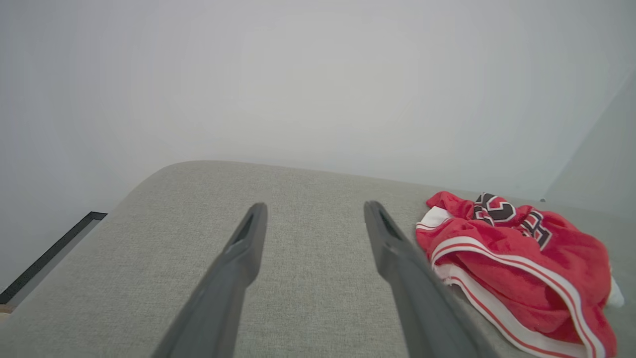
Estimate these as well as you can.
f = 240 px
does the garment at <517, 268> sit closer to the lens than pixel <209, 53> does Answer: yes
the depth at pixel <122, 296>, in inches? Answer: 8.9 in
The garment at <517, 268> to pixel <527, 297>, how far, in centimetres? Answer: 2.7 cm
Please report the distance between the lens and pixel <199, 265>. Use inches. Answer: 10.1 in
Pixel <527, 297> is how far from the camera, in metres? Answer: 0.211 m
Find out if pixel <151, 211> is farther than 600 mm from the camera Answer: no
